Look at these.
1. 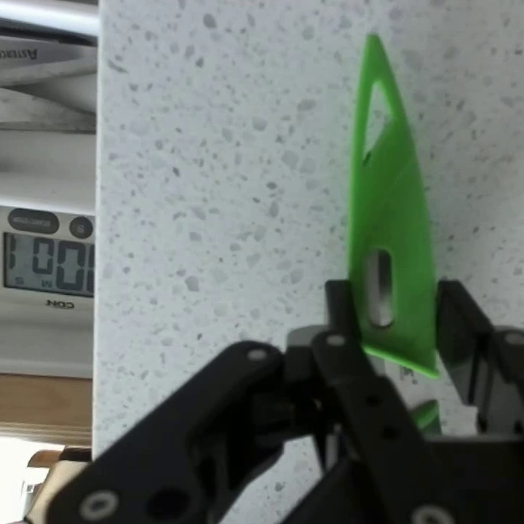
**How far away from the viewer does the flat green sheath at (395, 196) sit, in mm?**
149

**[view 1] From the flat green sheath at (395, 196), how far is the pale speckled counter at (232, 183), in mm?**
51

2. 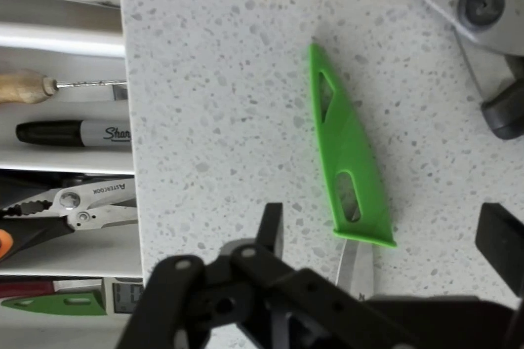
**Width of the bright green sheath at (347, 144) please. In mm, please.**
25

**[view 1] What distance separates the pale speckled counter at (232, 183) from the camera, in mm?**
165

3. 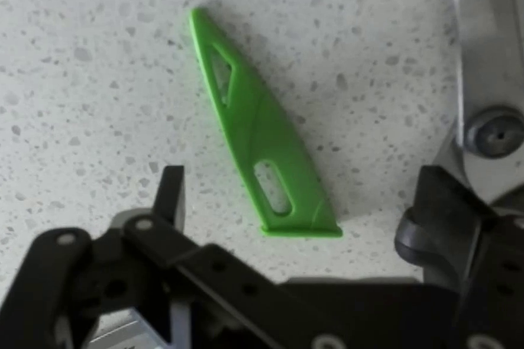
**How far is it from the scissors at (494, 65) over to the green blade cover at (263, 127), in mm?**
76

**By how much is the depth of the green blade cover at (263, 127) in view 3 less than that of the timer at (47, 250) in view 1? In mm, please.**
155

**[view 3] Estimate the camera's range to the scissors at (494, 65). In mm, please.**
137

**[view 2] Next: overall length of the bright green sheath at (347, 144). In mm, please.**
84

